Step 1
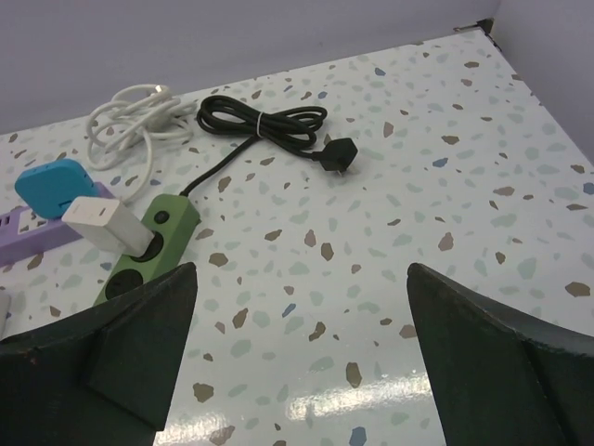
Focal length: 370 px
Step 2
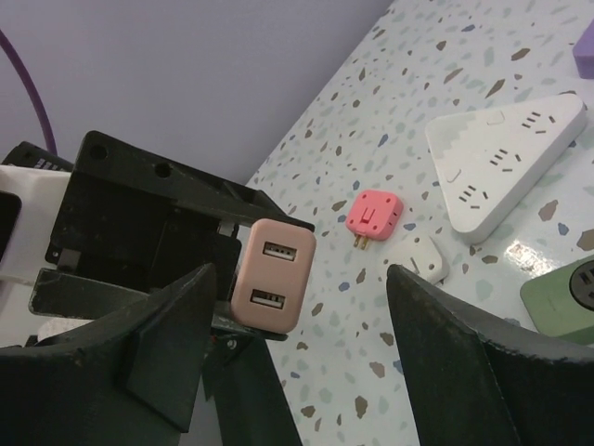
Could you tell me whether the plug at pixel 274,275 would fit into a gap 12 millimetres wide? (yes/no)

No.

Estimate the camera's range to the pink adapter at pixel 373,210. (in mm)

433 millimetres.

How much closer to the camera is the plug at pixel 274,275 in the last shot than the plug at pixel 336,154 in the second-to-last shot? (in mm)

253 millimetres.

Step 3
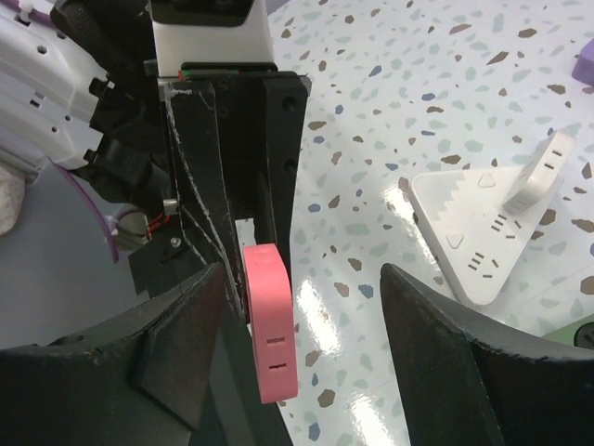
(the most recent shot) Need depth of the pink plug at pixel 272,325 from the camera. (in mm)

144 millimetres.

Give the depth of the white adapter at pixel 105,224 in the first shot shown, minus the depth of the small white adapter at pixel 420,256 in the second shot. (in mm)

-50 millimetres.

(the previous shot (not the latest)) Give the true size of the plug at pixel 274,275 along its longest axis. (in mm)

40 millimetres.

